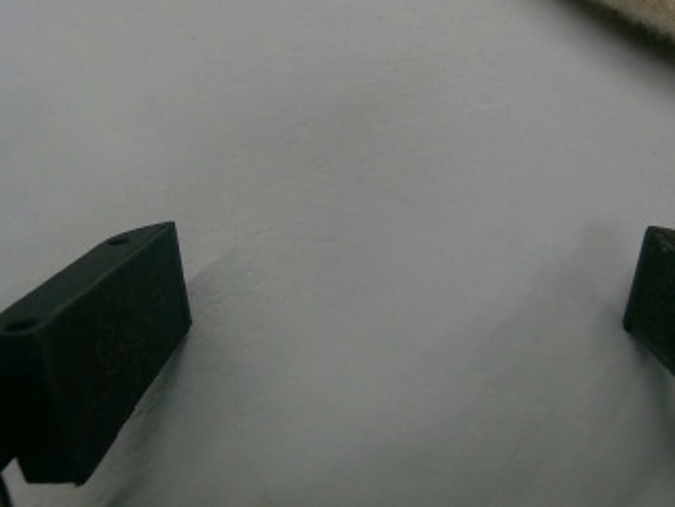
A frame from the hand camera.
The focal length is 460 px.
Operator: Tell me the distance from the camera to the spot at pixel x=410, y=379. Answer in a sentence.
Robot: In this image, the depth of the spot at pixel x=410, y=379 is roughly 9.2 cm.
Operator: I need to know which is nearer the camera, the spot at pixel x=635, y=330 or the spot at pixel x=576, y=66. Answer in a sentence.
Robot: Depth-wise, of the spot at pixel x=635, y=330 and the spot at pixel x=576, y=66, the nearer is the spot at pixel x=635, y=330.
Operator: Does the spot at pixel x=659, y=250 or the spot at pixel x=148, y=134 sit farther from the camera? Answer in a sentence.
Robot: Between the spot at pixel x=659, y=250 and the spot at pixel x=148, y=134, the greater distance from the camera belongs to the spot at pixel x=148, y=134.
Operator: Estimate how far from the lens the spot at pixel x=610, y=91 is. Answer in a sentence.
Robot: From where the picture was taken, the spot at pixel x=610, y=91 is about 12.0 cm away.
